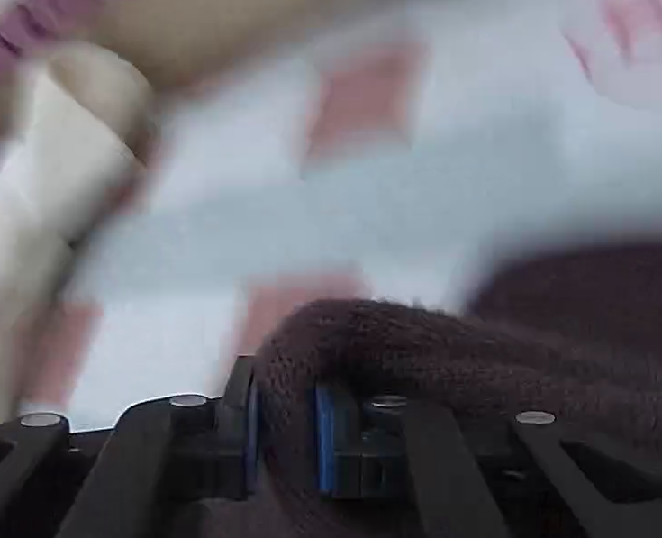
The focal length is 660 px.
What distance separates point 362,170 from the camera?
26.7 cm
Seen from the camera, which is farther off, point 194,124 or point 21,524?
point 194,124
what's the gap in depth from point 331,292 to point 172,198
11.9 cm
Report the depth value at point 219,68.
40.5 cm
